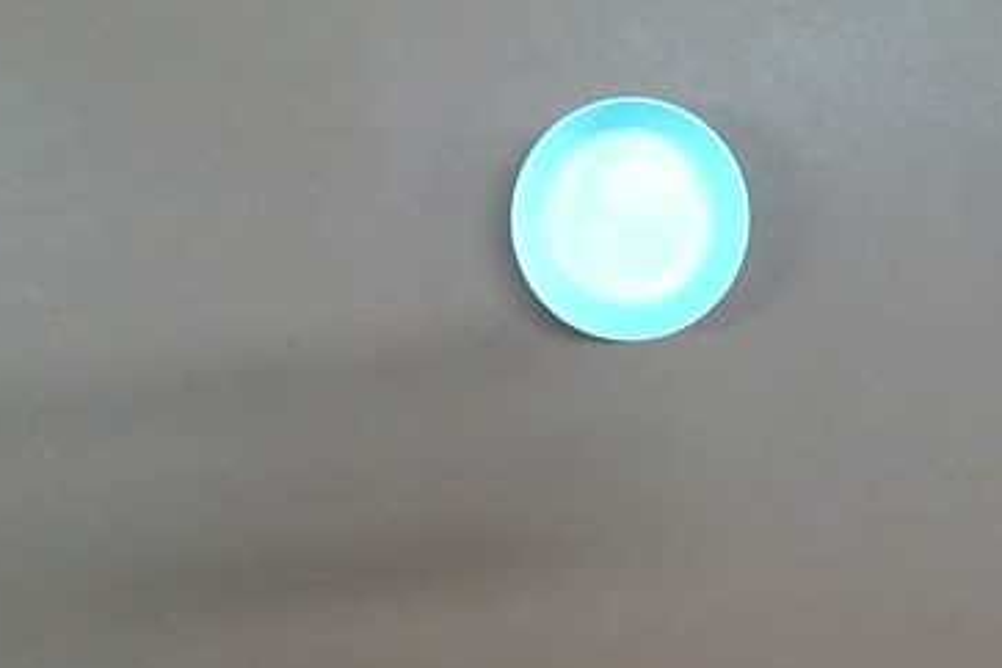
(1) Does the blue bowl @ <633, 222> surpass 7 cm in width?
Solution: yes
